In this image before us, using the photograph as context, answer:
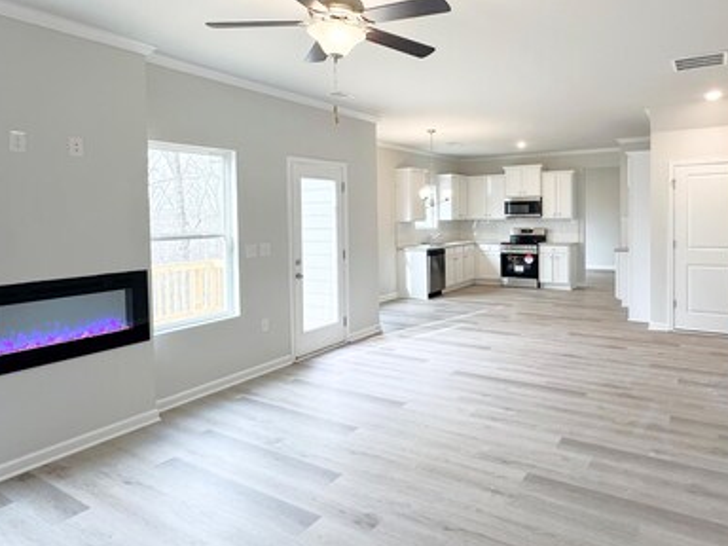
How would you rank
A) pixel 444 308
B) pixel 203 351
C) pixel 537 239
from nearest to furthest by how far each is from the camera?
pixel 203 351
pixel 444 308
pixel 537 239

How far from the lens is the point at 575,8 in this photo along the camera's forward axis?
2.75 meters

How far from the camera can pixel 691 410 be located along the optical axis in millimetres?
3555

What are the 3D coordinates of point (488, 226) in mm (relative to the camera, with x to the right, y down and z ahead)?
(2675, -1012, 10452)

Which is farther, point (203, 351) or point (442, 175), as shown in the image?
point (442, 175)

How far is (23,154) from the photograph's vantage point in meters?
3.16

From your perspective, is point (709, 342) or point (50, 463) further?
point (709, 342)

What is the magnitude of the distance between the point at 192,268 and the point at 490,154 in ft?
23.2

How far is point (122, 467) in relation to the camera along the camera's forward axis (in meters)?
3.29

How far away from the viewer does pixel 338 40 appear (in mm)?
2424

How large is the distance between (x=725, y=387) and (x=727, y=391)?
94 mm

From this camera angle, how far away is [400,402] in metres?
4.02

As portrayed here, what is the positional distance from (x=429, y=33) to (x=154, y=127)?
2168mm

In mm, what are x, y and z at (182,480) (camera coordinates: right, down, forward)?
(-983, 1139, 3090)

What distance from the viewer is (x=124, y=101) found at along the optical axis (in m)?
3.60

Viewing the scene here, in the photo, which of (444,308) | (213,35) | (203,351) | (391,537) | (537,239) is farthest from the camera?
(537,239)

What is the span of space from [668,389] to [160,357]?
4.00 meters

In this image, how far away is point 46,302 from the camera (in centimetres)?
337

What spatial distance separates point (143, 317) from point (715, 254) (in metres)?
5.68

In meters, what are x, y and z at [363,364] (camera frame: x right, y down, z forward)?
(0.03, 0.86, 5.04)

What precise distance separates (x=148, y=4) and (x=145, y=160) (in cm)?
114

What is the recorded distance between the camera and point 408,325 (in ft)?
22.1

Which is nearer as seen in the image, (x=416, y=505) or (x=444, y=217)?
(x=416, y=505)
